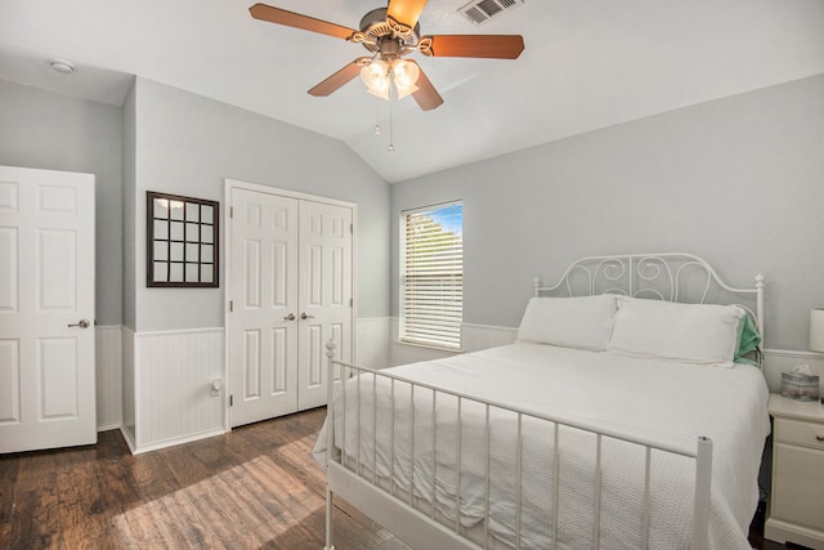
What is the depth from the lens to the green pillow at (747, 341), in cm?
225.8
